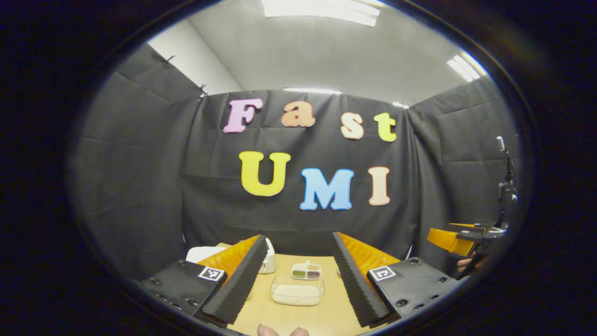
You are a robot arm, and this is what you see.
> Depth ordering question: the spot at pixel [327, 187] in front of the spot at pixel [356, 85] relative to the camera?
yes
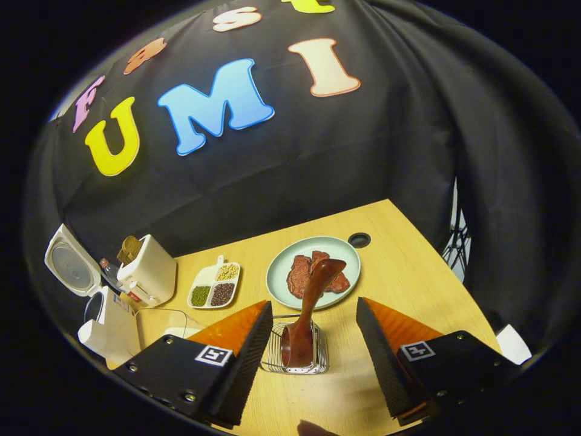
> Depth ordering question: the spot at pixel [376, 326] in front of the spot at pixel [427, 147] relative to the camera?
yes
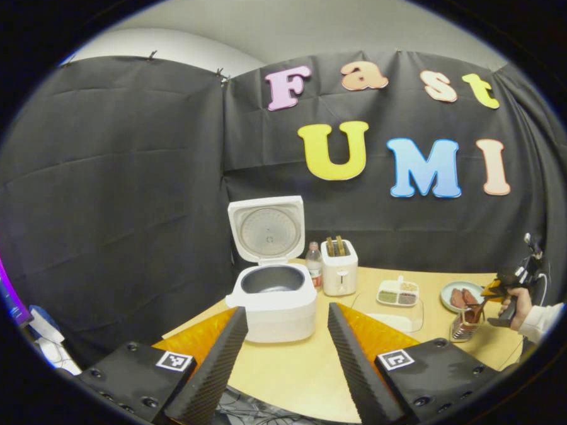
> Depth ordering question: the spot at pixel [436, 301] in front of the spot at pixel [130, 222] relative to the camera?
yes
